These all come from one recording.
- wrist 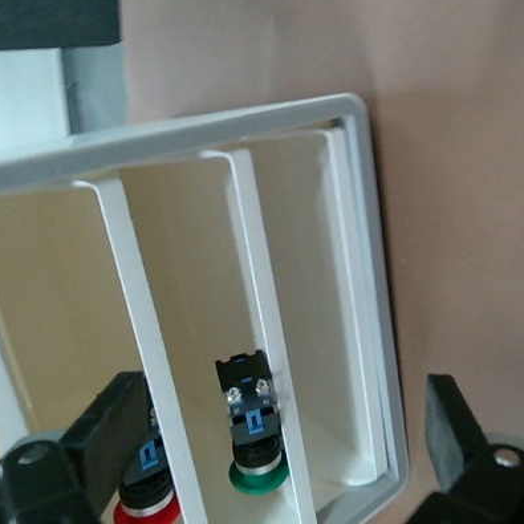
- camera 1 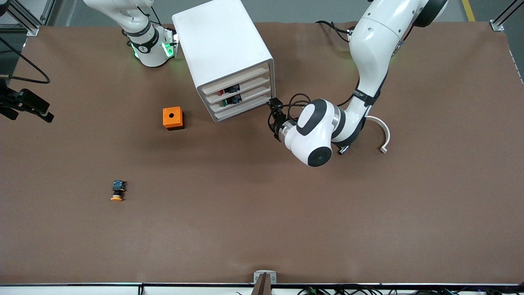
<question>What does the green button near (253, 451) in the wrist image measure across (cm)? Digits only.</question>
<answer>2.9</answer>
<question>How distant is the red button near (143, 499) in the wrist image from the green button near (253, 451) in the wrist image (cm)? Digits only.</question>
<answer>6.4</answer>
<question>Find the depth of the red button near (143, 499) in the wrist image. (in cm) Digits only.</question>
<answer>27.8</answer>
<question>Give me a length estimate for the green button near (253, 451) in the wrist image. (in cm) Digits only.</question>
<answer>8.3</answer>
